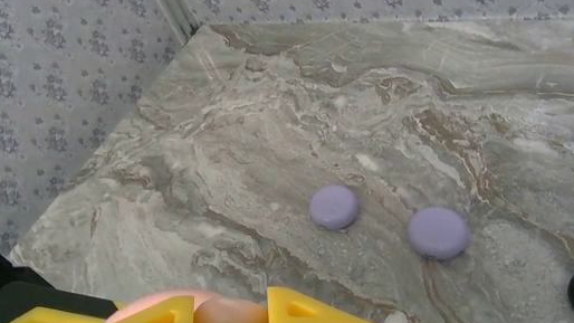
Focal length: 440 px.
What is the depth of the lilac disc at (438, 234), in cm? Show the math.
Actual size ≈ 4.7 cm
Edges: (438, 207), (438, 258)
Apparent size = 258 - 207 = 51 px
Distance from the camera = focal length · actual size / apparent size = 440 · 4.7 / 51 = 40.5 cm
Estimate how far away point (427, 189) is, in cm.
43.4
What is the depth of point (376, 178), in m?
0.47
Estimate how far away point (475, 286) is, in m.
0.36
